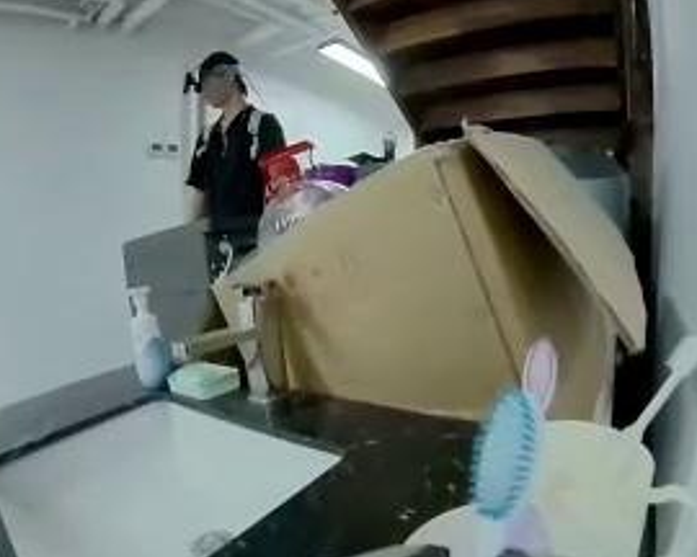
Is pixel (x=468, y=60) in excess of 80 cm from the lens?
Yes.
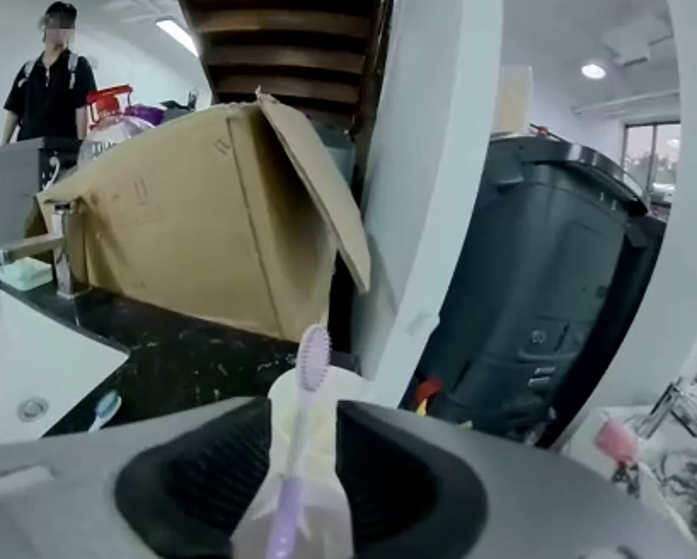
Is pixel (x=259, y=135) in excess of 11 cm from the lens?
Yes.
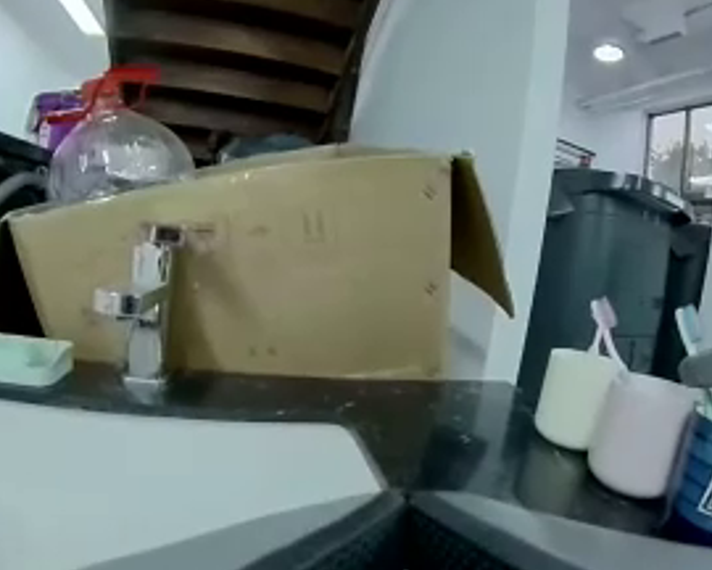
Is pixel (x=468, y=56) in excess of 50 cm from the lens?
Yes.
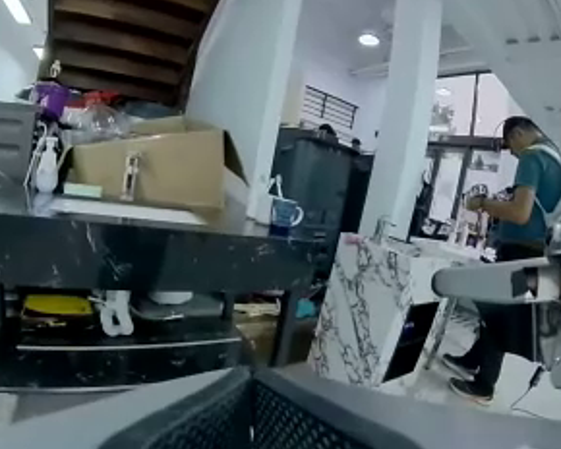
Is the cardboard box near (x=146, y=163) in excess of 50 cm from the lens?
Yes.
